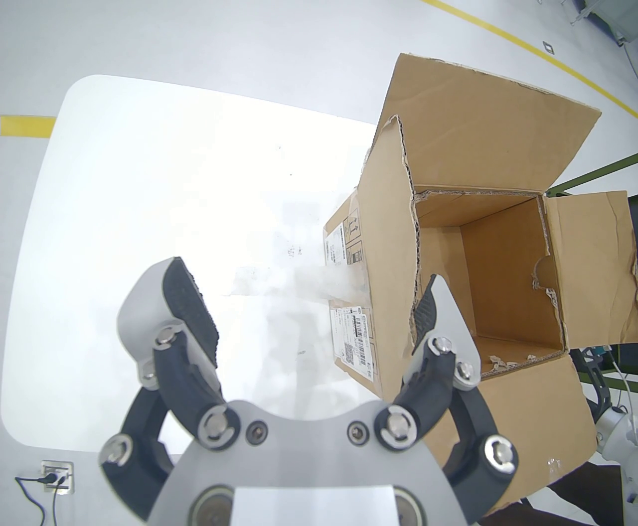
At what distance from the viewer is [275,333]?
0.380 m

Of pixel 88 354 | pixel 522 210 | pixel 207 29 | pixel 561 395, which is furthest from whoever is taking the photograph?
pixel 207 29

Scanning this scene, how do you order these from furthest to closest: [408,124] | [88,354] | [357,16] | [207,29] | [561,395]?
1. [357,16]
2. [207,29]
3. [88,354]
4. [561,395]
5. [408,124]

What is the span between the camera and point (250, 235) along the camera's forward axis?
1.286ft

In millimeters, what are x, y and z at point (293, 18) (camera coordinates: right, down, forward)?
(-93, -1327, 1194)

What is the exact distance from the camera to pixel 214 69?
41.29 inches

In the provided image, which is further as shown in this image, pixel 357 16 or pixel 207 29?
pixel 357 16

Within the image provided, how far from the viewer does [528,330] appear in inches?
14.29

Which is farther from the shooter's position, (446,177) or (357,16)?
(357,16)

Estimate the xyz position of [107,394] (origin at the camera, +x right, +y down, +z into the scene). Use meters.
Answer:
(-0.285, 0.181, 0.314)

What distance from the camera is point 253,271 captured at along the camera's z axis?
385 millimetres

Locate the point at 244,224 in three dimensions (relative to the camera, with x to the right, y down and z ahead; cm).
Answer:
(-10.8, -6.8, 39.3)

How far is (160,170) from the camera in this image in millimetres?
373

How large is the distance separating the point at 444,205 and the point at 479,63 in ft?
6.505

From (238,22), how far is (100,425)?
1.652 metres

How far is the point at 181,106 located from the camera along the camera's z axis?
0.395 meters

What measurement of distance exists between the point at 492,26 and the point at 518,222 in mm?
2437

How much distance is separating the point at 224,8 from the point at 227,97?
1252 mm

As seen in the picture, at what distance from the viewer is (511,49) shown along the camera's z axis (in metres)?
1.643

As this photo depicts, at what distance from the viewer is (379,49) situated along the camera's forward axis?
1305 mm

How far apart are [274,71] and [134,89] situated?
3.252 ft

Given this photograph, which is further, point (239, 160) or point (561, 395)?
point (239, 160)

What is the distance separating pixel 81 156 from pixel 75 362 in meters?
0.310
